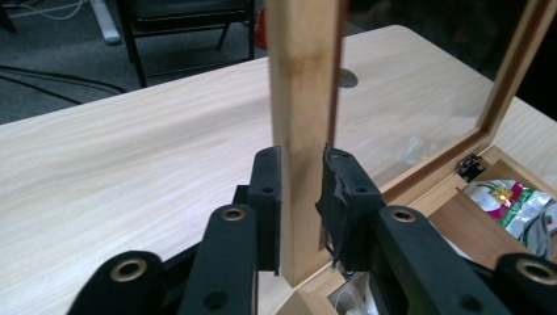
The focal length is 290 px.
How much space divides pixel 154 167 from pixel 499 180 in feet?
1.027

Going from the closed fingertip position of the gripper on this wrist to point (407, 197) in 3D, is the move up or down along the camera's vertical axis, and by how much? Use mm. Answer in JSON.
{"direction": "down", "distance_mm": 20}

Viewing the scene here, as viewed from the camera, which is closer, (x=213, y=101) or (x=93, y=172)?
(x=93, y=172)

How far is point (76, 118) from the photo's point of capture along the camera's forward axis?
0.964 ft

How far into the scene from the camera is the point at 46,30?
4.463 ft

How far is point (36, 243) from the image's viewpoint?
0.214 metres

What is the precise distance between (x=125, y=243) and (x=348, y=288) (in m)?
0.173

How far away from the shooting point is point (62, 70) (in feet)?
3.981

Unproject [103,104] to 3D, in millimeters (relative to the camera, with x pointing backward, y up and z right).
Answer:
(-311, 59, -193)

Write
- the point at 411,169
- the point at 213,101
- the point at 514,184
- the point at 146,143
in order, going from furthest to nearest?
the point at 213,101, the point at 146,143, the point at 514,184, the point at 411,169

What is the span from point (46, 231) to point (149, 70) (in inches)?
48.98

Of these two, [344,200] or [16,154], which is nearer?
[344,200]

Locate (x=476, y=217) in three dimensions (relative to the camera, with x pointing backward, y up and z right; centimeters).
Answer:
(-20.8, -4.4, 14.6)

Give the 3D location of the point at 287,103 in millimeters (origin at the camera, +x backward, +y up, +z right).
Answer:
(-82, 16, 2)

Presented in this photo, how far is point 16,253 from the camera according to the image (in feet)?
0.682

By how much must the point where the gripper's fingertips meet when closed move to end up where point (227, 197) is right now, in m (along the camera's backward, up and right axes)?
(-0.151, -0.029, -0.056)

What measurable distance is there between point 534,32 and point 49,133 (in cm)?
41.2

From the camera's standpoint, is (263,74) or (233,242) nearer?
(233,242)

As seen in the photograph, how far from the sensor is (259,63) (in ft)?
1.326

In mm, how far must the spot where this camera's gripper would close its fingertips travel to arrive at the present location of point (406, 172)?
114

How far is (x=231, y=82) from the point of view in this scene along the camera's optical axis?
0.369 m

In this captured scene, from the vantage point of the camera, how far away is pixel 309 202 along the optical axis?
0.355 feet

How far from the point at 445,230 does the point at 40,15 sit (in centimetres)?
195.1

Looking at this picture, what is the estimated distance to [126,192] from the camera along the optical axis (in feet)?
0.825

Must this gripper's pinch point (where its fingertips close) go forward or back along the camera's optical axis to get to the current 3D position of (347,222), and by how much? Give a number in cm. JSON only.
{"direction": "back", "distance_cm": 3.5}

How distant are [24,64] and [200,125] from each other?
1370 millimetres

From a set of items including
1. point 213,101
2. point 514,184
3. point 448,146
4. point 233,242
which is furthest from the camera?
point 213,101
